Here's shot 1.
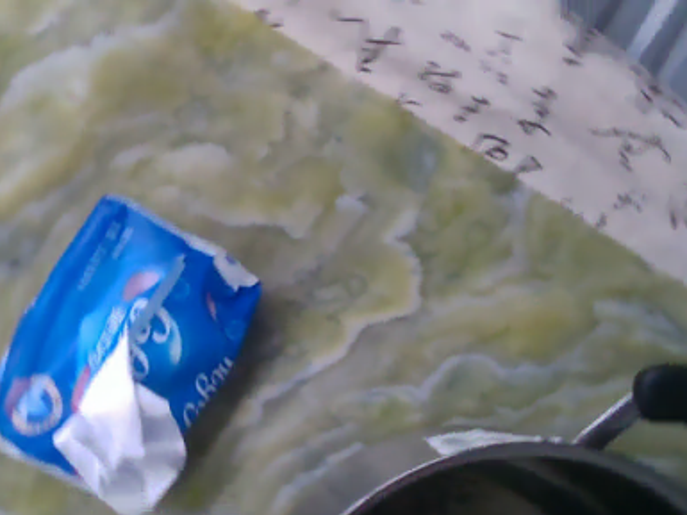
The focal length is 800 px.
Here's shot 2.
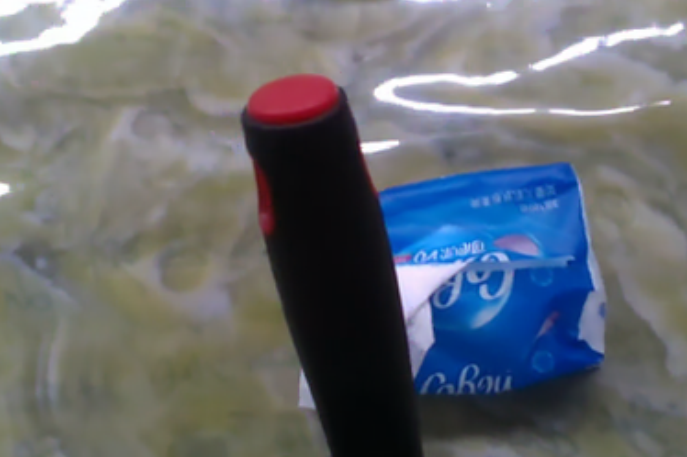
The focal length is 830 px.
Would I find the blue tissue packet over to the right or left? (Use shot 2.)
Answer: right
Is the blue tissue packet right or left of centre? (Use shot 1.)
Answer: left
